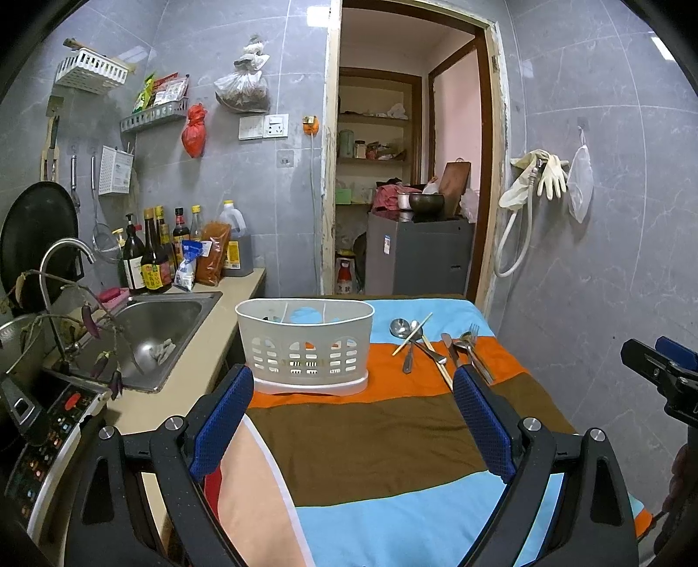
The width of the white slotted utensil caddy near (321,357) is 176 mm.
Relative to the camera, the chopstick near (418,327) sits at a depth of 549 mm.
